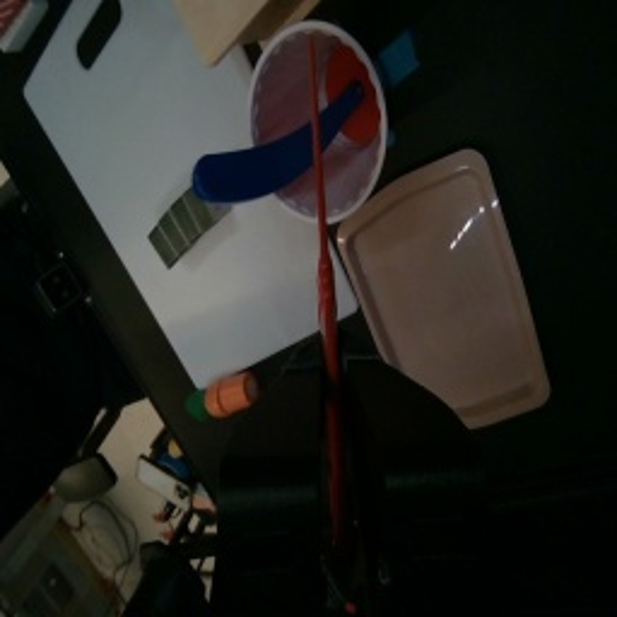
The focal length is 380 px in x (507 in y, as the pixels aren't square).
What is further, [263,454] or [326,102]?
[326,102]

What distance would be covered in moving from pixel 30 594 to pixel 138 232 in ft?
9.642

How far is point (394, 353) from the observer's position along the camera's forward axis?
42.7 cm

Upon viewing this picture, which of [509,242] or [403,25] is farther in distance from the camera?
[509,242]

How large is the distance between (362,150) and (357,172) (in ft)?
0.090

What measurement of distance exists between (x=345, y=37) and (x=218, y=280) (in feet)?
0.970

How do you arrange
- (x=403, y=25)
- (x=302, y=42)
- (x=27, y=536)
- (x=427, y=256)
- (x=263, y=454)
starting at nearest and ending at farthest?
(x=263, y=454) → (x=302, y=42) → (x=403, y=25) → (x=427, y=256) → (x=27, y=536)

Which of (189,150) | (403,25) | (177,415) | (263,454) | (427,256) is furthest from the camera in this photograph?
(177,415)

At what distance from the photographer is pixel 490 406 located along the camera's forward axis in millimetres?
409

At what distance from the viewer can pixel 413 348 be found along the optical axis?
417 mm

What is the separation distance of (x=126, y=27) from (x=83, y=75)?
8.0 centimetres

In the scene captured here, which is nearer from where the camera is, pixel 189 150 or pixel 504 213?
pixel 504 213

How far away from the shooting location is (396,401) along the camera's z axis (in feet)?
0.294

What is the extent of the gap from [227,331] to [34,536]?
256.4 centimetres

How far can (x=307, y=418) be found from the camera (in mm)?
87

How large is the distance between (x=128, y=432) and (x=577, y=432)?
7.093ft

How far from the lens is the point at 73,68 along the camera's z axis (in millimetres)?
424

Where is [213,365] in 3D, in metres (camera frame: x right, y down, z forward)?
(-0.137, 0.059, 0.528)

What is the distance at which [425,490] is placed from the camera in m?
0.071

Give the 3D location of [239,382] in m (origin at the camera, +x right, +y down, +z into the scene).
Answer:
(-0.094, 0.072, 0.496)

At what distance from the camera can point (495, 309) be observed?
1.217 feet

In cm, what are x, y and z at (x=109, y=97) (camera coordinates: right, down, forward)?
(-22.8, -17.9, 42.2)

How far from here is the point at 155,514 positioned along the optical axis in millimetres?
2294
